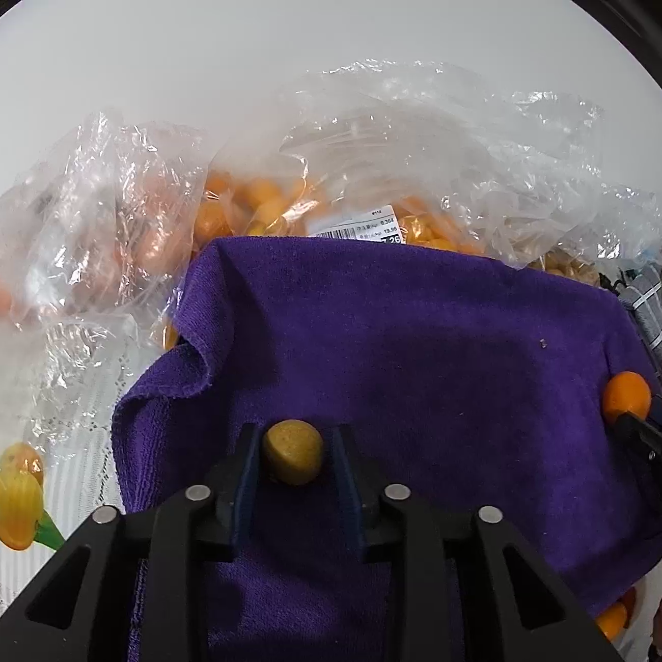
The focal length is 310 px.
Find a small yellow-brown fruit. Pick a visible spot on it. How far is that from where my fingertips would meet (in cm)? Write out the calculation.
Where the fingertips would meet: pixel (296, 435), depth ≈ 13.1 cm
Small yellow-brown fruit: pixel (294, 444), depth ≈ 11.4 cm
Forward = object depth − fingertip depth = 11.4 − 13.1 = -1.7 cm
Right of the fingertips ≈ -0.1 cm
Down from the fingertips ≈ -0.1 cm
Total distance = √(forward² + right² + down²) = √((-1.7)² + (-0.1)² + (-0.1)²) = 1.7 cm
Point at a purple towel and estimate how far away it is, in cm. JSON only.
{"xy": [467, 370], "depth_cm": 15.5}
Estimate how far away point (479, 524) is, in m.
0.06
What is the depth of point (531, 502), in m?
0.11
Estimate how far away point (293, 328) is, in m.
0.17
